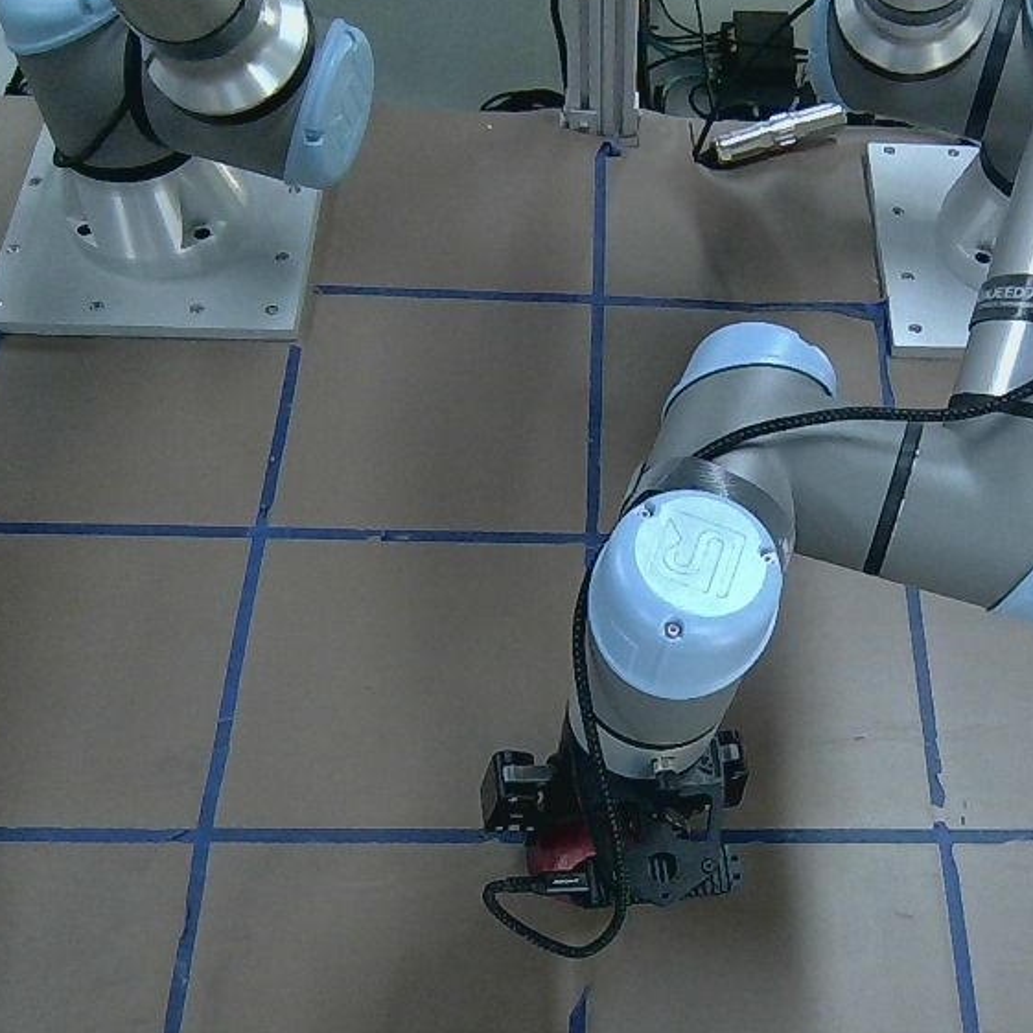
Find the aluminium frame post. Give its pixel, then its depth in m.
(601, 8), 1.085 m
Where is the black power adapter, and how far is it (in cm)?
(757, 46), 222.3 cm
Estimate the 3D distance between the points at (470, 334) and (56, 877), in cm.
52.2
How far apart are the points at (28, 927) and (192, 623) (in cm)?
23.3
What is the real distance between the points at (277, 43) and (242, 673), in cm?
42.4
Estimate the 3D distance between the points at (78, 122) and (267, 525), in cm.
32.5
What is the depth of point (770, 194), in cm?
115.4
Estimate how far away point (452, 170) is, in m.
1.158
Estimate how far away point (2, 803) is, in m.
0.841
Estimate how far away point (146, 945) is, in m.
0.802
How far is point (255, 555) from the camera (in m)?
0.949
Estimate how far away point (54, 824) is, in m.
0.839
